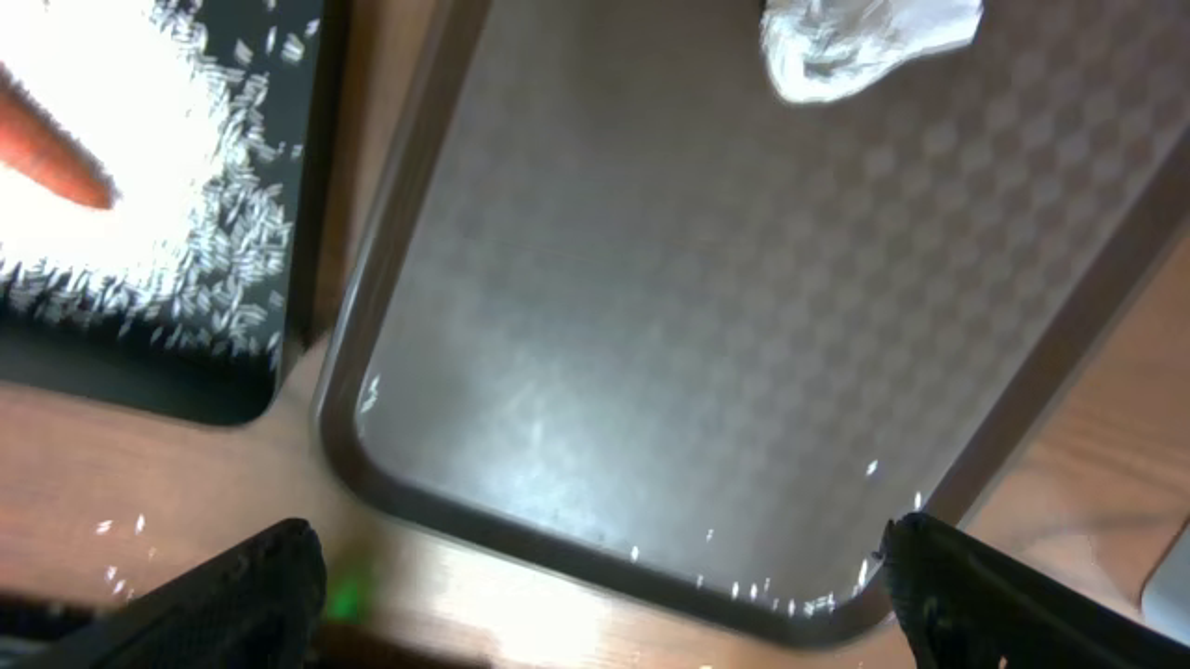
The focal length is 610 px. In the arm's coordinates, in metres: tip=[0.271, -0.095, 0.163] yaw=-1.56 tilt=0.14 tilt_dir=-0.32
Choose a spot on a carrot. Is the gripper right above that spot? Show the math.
Carrot: at (39, 151)
Going straight down, the gripper lands at: (580, 288)
Offset right in the image ~ -0.199 m
Offset up in the image ~ 0.055 m
Image right, in the arm's axes = (cos(yaw), sin(yaw)) = (cos(-1.56), sin(-1.56)) = (0.011, -1.000)
Image up, in the arm's axes = (-sin(yaw), cos(yaw)) = (1.000, 0.011)
Move = offset right * image right + offset up * image up = -0.199 * (0.011, -1.000) + 0.055 * (1.000, 0.011) = (0.053, 0.200) m
New position = tip + move = (0.271, -0.095) + (0.053, 0.200) = (0.324, 0.105) m
Distance to move = sqrt(0.053**2 + 0.200**2) = 0.207 m
Lined up (within 0.02 m)? 0.207 >= 0.02, so no
